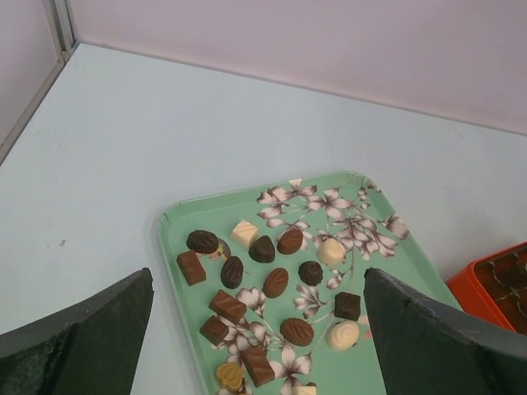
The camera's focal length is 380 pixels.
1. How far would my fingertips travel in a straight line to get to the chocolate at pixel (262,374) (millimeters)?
231 mm
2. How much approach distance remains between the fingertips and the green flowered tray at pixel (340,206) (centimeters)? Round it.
27 cm
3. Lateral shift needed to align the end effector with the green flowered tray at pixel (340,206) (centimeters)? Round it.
right: 11 cm
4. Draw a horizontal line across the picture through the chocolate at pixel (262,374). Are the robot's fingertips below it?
no
